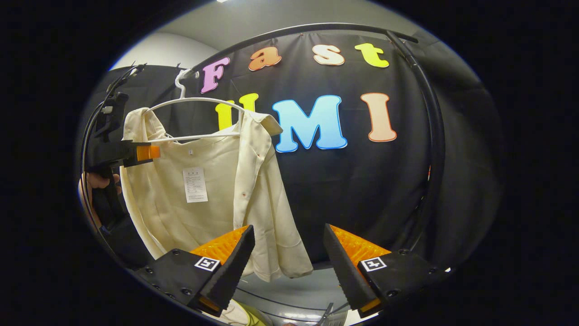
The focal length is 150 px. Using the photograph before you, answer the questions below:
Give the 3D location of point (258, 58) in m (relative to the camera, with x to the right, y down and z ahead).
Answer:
(-0.206, -0.795, 0.670)

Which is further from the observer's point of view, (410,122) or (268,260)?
(410,122)

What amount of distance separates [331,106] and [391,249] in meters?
1.23

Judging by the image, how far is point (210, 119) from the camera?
0.80 metres

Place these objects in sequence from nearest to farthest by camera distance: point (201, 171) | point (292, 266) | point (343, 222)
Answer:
point (201, 171) < point (292, 266) < point (343, 222)

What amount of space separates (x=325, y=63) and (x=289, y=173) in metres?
0.74

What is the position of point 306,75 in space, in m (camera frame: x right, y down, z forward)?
(0.088, -0.561, 0.636)

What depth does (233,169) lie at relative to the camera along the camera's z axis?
0.933 feet

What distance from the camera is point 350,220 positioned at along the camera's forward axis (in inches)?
30.47

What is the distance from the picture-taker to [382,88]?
0.56 metres

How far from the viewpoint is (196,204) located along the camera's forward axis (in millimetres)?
263

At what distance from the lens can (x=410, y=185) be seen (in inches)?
24.78

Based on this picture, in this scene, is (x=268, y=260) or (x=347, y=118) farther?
(x=347, y=118)

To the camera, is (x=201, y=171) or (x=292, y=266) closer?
(x=201, y=171)

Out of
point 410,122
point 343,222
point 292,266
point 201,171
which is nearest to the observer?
point 201,171

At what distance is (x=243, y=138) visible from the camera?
0.857 feet

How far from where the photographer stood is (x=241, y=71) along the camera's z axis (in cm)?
70.9

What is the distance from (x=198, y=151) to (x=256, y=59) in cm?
86.8

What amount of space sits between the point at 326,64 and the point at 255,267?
1054 mm

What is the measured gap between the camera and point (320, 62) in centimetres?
60.1

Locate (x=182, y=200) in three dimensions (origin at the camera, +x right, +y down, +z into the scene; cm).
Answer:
(-24.3, 8.7, 24.7)

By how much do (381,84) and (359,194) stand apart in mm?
721

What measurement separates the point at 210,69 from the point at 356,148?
121.4cm
